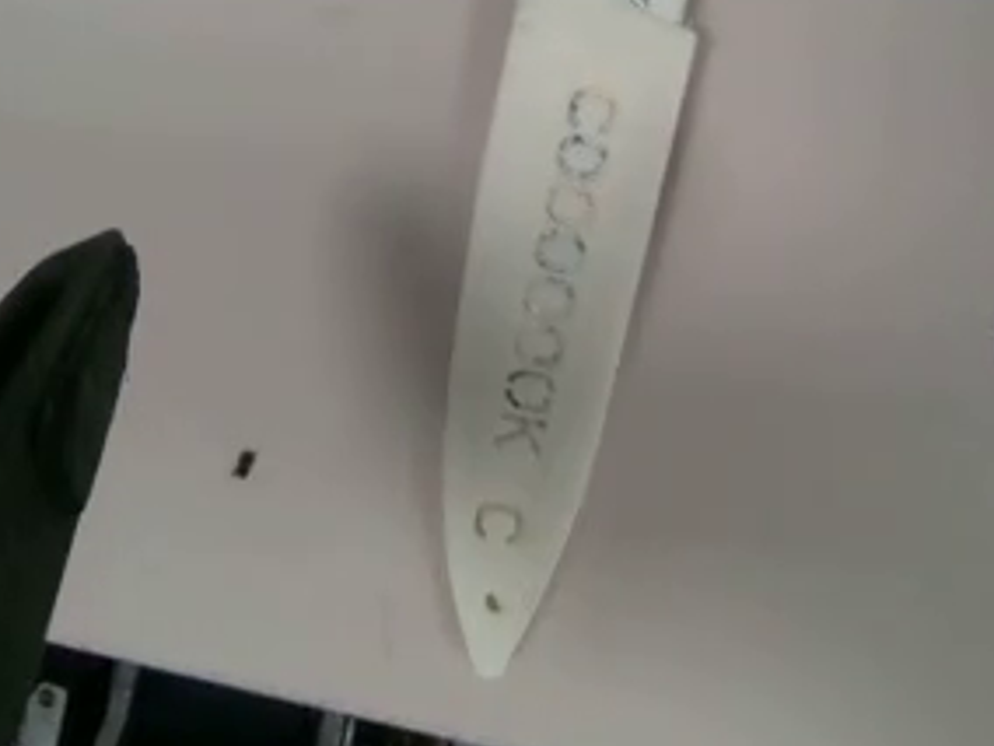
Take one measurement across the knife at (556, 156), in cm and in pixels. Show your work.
Real size ≈ 2.6 cm
Opposite edges: (486, 142), (658, 178)
Apparent size = √((658 - 486)² + (178 - 142)²) = 176 px
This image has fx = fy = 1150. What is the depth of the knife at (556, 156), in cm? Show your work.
Distance from the camera = focal length · real size / apparent size = 1150 · 2.6 / 176 = 17.0 cm
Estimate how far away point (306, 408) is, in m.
0.174
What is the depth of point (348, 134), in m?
0.170
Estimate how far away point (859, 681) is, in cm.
17.5
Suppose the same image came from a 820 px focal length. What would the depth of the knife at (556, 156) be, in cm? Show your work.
Distance from the camera = focal length · real size / apparent size = 820 · 2.6 / 176 = 12.1 cm
